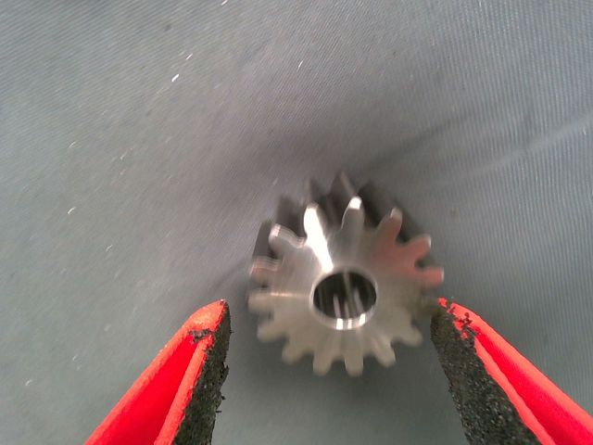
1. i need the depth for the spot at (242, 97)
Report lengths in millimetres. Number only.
104
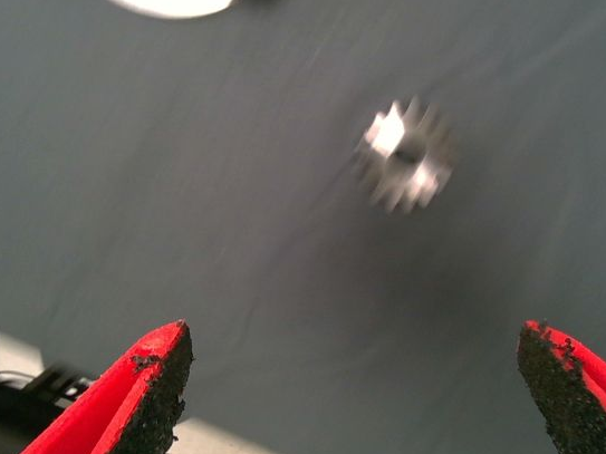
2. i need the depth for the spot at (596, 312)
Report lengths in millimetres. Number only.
264
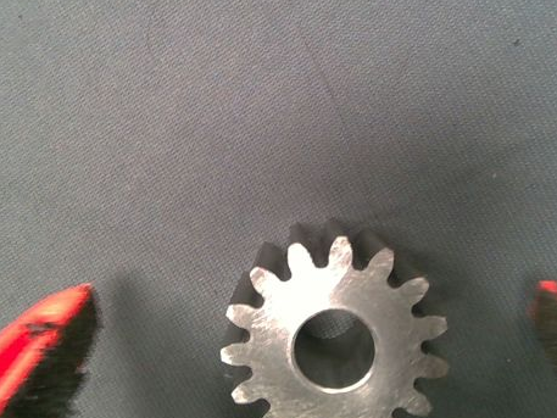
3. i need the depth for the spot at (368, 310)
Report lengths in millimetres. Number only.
87
